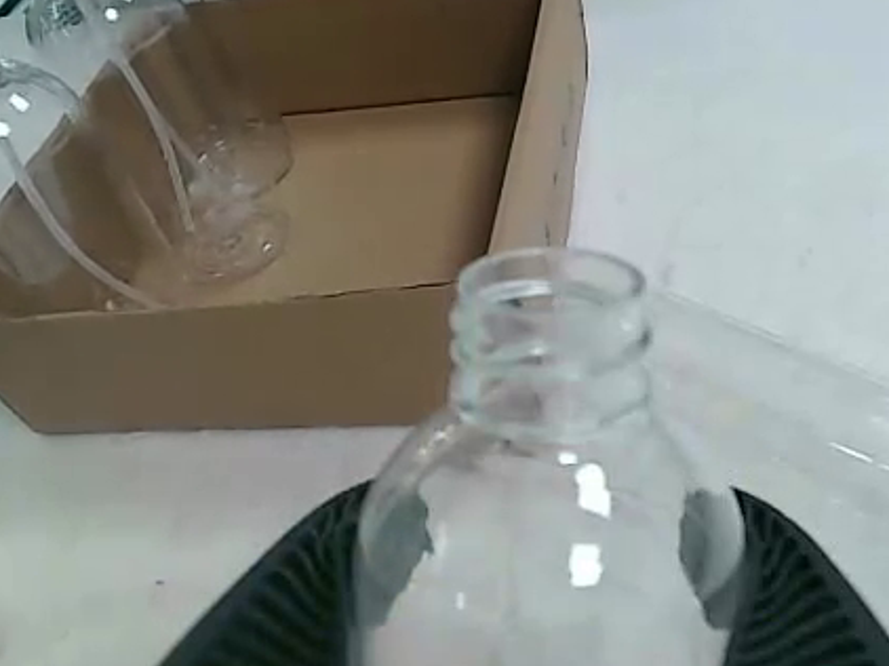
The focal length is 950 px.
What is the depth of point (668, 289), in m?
0.27
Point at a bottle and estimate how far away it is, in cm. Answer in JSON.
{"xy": [578, 631], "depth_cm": 10.5}
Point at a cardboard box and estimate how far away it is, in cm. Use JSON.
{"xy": [428, 91], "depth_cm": 34.5}
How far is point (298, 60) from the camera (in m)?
0.34
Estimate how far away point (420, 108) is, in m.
0.35
